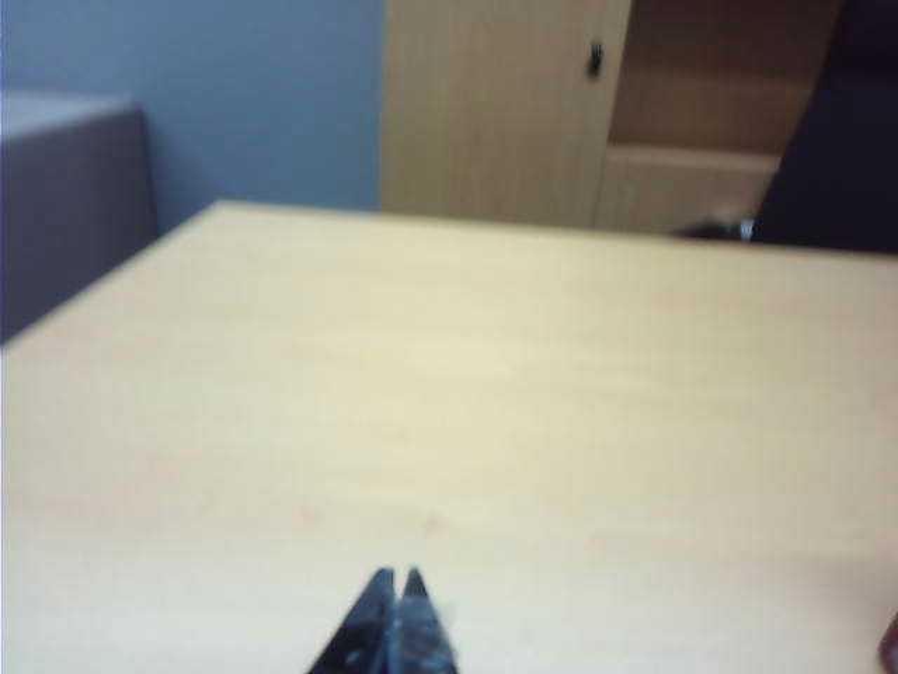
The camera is 259mm above the table.
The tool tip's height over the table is 182mm.
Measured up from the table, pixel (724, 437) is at 0mm.
